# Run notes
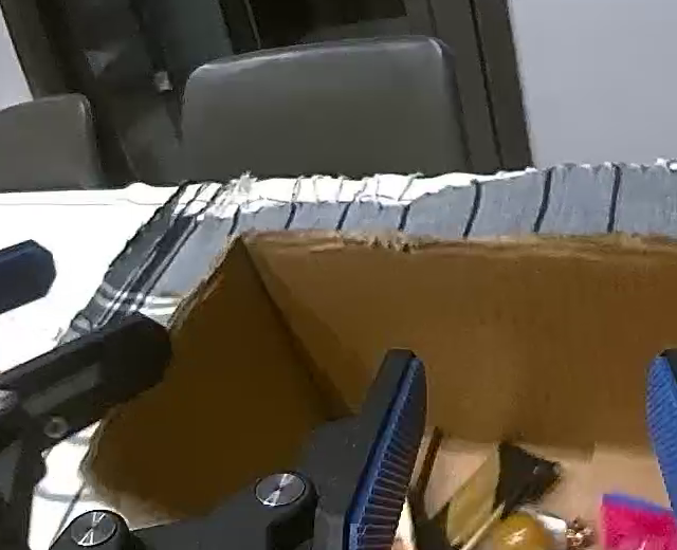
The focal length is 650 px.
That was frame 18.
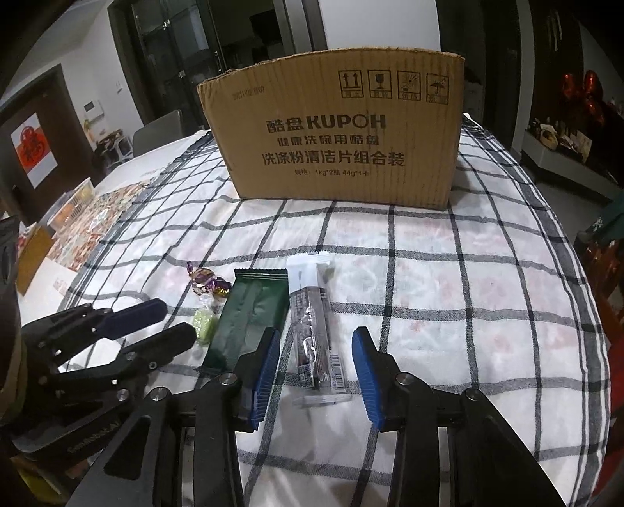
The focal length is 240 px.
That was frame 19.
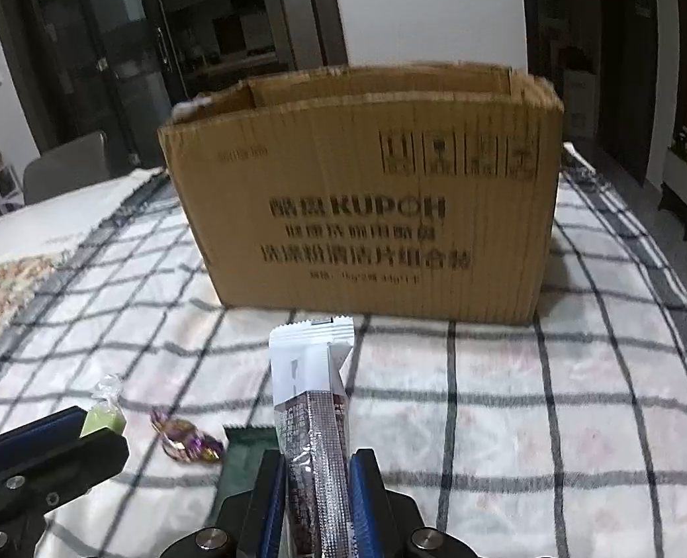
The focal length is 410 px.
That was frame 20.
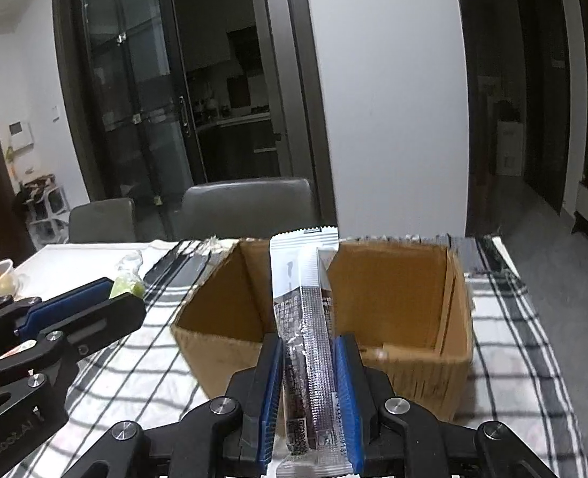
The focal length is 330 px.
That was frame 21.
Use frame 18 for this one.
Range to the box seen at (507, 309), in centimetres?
27.3
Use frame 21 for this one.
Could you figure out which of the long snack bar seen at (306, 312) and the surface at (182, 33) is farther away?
surface at (182, 33)
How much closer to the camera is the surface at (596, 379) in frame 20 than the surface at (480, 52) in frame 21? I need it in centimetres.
243.6
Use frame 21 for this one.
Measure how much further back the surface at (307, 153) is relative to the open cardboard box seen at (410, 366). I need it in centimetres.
130.2
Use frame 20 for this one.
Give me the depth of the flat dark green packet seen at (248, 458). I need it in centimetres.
19.1
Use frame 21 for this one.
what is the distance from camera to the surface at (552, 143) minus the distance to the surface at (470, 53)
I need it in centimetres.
107.0
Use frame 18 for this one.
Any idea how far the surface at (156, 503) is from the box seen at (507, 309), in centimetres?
17.5
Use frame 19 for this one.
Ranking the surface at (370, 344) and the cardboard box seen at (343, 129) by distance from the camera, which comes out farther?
cardboard box seen at (343, 129)
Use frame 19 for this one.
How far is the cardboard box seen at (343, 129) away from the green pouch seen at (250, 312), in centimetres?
16.0
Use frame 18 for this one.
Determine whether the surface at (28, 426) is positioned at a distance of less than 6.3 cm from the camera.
Nope
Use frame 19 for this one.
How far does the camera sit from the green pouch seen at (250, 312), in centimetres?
16.1
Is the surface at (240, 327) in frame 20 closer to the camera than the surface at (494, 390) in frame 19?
Nope
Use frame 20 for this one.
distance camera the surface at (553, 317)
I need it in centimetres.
26.3
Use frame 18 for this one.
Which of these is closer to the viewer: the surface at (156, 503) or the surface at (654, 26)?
surface at (156, 503)
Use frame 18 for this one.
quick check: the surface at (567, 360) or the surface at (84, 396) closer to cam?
surface at (84, 396)
